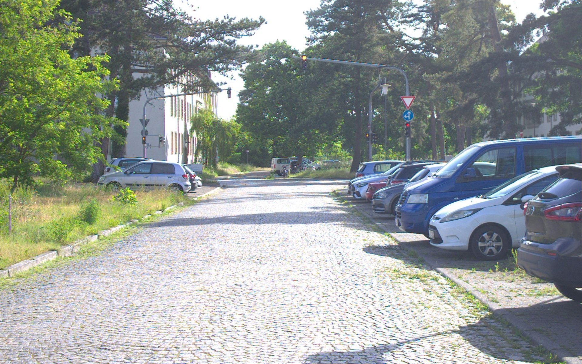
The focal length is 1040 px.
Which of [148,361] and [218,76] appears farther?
[218,76]

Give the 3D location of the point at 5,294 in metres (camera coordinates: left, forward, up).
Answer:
(3.43, 12.58, -1.40)

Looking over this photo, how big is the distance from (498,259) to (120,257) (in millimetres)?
6054

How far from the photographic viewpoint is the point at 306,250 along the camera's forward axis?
1773 cm

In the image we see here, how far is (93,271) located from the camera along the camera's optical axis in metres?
14.9

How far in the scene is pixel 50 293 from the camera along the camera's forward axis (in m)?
12.2

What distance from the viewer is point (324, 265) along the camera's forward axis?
50.4 feet

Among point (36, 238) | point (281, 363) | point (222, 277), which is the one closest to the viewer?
point (281, 363)

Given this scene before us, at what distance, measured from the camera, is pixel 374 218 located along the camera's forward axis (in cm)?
2751

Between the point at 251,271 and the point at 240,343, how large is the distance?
5.58 meters

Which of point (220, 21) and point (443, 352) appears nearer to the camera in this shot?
point (443, 352)

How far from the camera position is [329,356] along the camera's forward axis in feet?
26.5

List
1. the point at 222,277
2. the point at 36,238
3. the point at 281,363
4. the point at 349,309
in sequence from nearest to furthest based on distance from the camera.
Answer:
the point at 281,363, the point at 349,309, the point at 222,277, the point at 36,238

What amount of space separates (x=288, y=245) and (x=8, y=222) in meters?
5.13

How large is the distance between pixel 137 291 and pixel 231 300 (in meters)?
1.51

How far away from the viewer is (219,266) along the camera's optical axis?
14.9m

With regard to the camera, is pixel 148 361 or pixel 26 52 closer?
pixel 148 361

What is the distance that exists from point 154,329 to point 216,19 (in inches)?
2302

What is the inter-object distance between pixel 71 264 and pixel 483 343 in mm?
8620

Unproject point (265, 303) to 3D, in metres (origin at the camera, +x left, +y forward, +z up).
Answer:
(0.24, 10.93, -1.30)

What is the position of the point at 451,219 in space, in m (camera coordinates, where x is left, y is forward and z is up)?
(-2.61, 16.71, -0.66)

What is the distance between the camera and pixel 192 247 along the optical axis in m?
17.9

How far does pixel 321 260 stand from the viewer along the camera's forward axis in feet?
52.7
